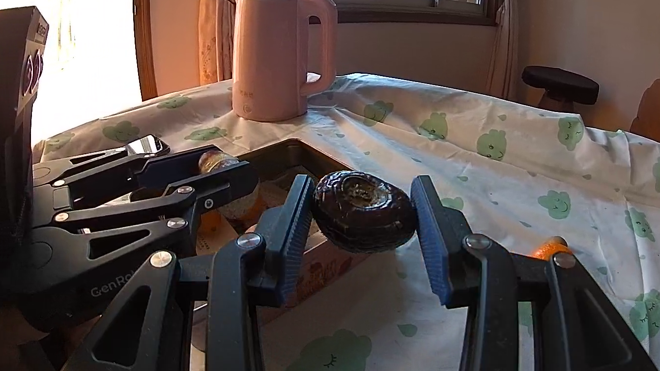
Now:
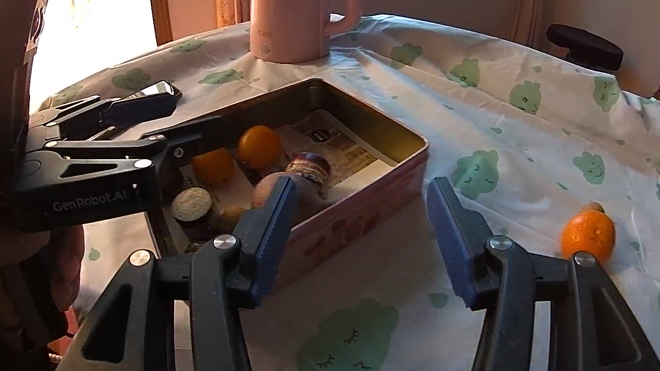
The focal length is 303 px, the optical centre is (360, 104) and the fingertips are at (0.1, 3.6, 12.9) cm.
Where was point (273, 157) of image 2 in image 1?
[256, 209]
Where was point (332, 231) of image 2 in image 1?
[309, 273]
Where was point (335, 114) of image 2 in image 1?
[311, 170]
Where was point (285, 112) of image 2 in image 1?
[266, 169]
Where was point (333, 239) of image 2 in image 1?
[311, 279]
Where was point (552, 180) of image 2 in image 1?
[516, 220]
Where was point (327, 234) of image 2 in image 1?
[305, 275]
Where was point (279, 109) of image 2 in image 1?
[261, 166]
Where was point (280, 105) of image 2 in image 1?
[261, 163]
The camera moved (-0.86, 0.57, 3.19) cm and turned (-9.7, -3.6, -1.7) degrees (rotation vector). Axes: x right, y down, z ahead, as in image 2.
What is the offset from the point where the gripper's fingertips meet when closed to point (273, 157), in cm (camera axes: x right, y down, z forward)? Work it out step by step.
Match in image 1: (256, 209)
Lens distortion: small
Corrected for the turn = (256, 209) rotated by (9.7, 3.6, 1.7) degrees = (279, 150)
Disparity in y = 150 − 157 = -7 px, too small to triangulate
Depth ≈ 24.5 cm
Right of the camera ≈ -7.3 cm
Down from the camera ≈ 4.4 cm
Offset = (right, down, depth) − fingertips = (-7.3, 4.4, 24.5) − (0.1, 3.6, 12.9) = (-7.4, 0.8, 11.6) cm
If I closed now, would that point be between the fingertips? no
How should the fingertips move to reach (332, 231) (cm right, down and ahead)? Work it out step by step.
Match in image 1: (309, 273)
Lens distortion: too large to triangulate
Depth ≈ 16.8 cm
Right of the camera ≈ -1.7 cm
Down from the camera ≈ 7.5 cm
Offset = (right, down, depth) − fingertips = (-1.7, 7.5, 16.8) − (0.1, 3.6, 12.9) = (-1.8, 3.9, 3.9) cm
If I closed now, would that point be between the fingertips? no
